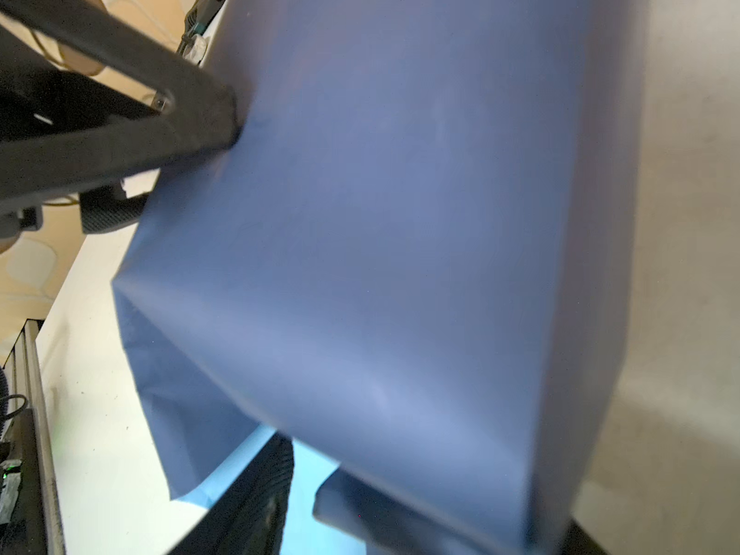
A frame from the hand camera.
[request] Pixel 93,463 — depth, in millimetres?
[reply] The camera sees pixel 93,463 at a depth of 254 mm.
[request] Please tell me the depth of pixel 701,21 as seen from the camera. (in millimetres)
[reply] The photo places pixel 701,21 at a depth of 90 mm.
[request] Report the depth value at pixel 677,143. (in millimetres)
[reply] Relative to the camera, pixel 677,143 sits at a depth of 86 mm.
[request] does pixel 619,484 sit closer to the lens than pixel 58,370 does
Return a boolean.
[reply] true
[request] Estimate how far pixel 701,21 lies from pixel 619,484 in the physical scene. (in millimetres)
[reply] Measured point to point, pixel 619,484 and pixel 701,21 are 132 mm apart.
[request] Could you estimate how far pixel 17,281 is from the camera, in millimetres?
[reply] The distance between the lens and pixel 17,281 is 502 mm.
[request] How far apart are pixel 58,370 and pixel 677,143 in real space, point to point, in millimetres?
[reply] In the real scene, pixel 58,370 and pixel 677,143 are separated by 539 mm, point to point.
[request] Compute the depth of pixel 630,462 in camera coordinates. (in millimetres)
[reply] The distance from the camera to pixel 630,462 is 77 mm.
